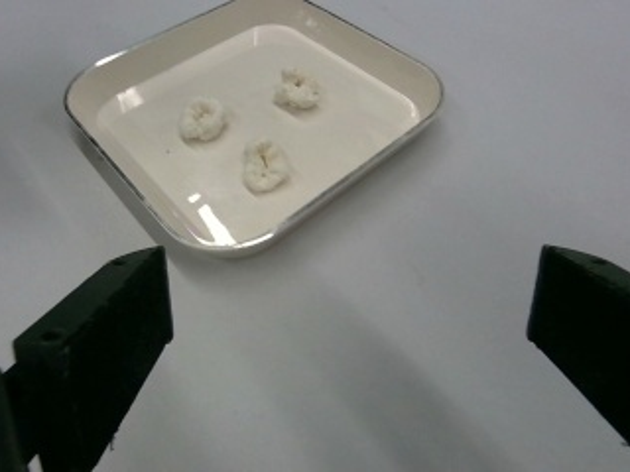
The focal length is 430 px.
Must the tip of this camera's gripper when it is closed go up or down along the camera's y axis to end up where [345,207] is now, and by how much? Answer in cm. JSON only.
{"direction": "up", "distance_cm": 1.9}

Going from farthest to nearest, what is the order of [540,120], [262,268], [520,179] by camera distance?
[540,120]
[520,179]
[262,268]

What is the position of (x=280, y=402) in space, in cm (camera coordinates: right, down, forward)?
(-1.2, 5.6, 14.3)

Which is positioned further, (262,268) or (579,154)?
(579,154)

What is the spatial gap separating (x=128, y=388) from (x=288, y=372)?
0.269 ft

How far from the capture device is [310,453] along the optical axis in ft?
0.440

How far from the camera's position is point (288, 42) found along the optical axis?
260 millimetres

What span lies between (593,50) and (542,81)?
48 millimetres

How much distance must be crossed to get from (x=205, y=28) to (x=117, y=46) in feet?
0.205

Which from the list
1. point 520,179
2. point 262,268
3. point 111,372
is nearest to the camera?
point 111,372

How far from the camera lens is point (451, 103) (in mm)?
228

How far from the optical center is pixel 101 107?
227mm

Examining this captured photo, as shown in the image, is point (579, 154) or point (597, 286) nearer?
point (597, 286)

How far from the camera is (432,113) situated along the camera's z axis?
0.195 m

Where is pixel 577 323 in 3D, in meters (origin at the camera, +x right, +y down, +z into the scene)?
(0.051, 0.017, 0.083)

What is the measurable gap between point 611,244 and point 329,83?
0.156 m

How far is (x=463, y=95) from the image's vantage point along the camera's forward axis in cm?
23.2

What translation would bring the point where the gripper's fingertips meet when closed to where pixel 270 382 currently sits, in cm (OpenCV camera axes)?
(-2.3, 4.4, 3.5)

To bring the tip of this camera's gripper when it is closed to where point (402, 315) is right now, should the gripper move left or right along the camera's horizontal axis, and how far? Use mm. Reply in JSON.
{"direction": "right", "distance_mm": 25}

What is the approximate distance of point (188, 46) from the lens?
0.820 ft

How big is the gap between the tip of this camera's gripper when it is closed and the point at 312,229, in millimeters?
73

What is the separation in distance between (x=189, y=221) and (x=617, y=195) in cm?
18.9

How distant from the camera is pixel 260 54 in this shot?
0.254m

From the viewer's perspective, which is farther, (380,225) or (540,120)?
(540,120)

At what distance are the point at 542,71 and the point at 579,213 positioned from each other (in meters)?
0.101

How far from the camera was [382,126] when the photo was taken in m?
0.215

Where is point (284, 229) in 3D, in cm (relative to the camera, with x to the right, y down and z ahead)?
(-1.2, -0.3, 16.3)
